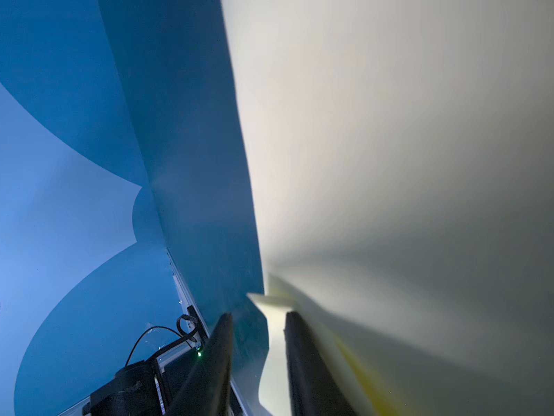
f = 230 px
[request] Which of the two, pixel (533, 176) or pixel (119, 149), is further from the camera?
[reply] pixel (119, 149)
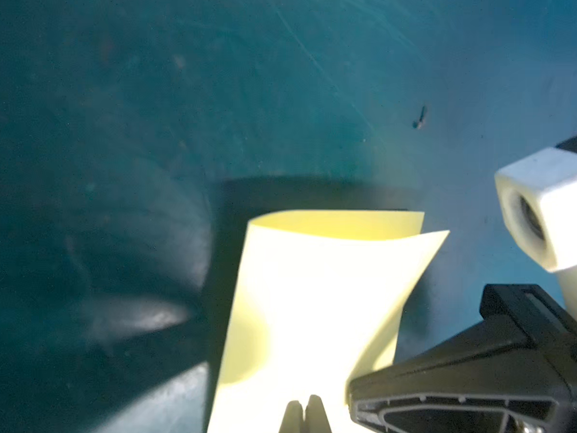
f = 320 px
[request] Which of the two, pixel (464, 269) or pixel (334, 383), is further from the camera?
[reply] pixel (464, 269)
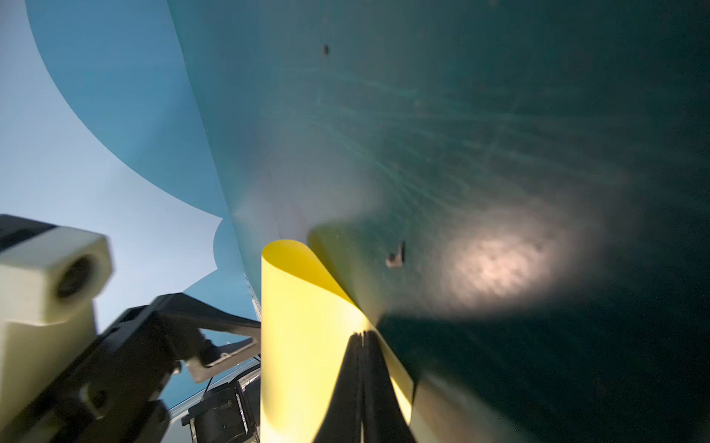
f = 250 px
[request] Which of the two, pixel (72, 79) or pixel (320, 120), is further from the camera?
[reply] pixel (72, 79)
